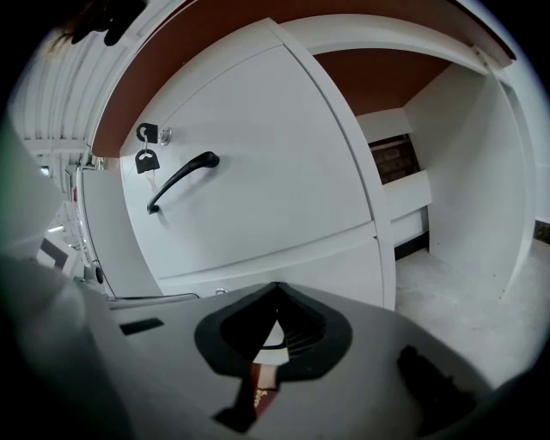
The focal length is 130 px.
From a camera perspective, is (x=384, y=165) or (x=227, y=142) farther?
(x=384, y=165)

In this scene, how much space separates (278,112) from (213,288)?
17.9 cm

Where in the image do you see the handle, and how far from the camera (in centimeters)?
(179,175), 8.5 centimeters

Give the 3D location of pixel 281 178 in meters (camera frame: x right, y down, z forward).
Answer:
(0.002, -0.028, 0.087)

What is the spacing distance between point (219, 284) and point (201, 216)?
0.246 feet

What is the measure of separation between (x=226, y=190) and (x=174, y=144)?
0.273ft

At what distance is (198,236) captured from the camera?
0.371 feet

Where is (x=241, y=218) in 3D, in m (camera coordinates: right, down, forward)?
(-0.029, 0.000, 0.100)

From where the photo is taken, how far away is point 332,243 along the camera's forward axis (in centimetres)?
9.0

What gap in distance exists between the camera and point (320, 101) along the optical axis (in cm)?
7.0

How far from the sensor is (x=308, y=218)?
8.9 cm

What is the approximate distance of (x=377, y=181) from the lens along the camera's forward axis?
0.07 m

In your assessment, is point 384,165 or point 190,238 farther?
point 384,165

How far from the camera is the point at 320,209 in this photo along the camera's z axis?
8.6 cm

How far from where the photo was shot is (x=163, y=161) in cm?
10.8

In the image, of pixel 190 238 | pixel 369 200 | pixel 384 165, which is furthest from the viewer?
pixel 384 165

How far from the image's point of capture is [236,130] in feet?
0.28

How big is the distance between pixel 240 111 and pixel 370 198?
117 mm
